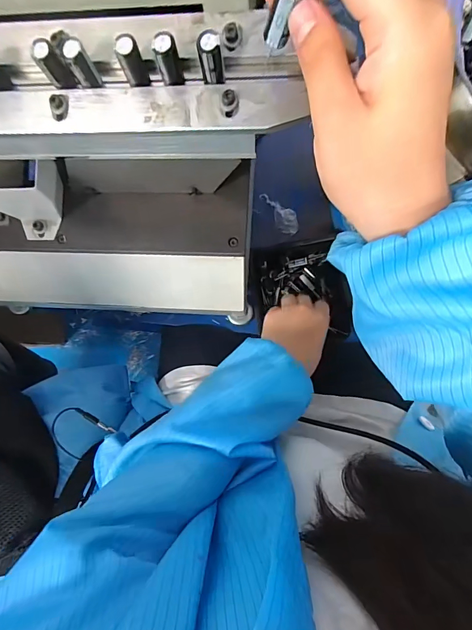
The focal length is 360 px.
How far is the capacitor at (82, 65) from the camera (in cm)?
20.4
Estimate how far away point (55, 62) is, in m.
0.203
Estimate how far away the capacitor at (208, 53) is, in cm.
19.6
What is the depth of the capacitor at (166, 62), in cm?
20.0
